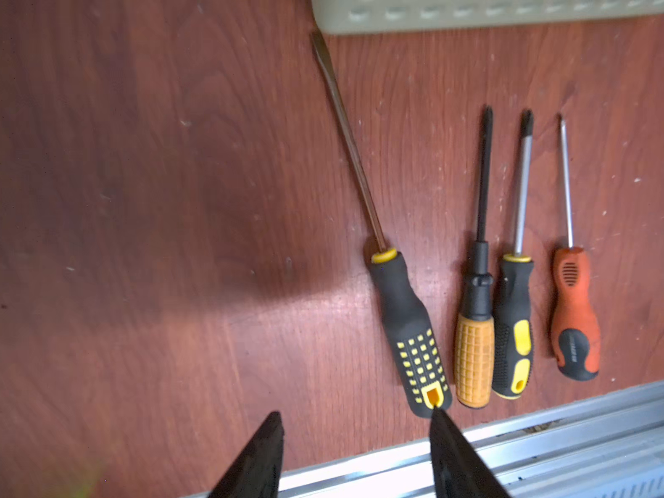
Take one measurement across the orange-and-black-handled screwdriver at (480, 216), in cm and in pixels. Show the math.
True size ≈ 16.4 cm
Opposite edges: (472, 407), (485, 108)
Apparent size = √((485 − 472)² + (407 − 108)²) = 299 px
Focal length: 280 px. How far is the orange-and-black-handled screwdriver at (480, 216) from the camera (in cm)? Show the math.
Distance from the camera = focal length × true size / apparent size = 280 × 16.4 / 299 = 15.4 cm
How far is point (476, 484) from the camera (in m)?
0.063
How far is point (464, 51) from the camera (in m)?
0.142
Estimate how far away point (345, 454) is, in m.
0.192
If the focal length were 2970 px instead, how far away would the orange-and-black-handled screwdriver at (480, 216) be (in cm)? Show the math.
Distance from the camera = focal length × true size / apparent size = 2970 × 16.4 / 299 = 162.9 cm
